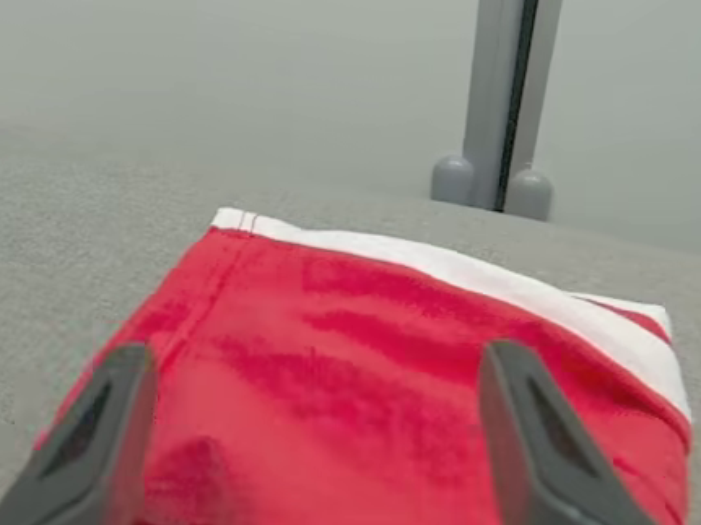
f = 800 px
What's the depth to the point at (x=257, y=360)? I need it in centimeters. 22.9 centimeters
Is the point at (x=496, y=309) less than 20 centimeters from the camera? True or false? False
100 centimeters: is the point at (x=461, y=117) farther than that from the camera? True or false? False
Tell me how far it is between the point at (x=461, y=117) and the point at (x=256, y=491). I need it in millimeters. 611 millimeters
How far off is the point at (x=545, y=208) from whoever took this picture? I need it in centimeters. 76.0 centimeters
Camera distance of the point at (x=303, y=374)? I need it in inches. 8.8 inches
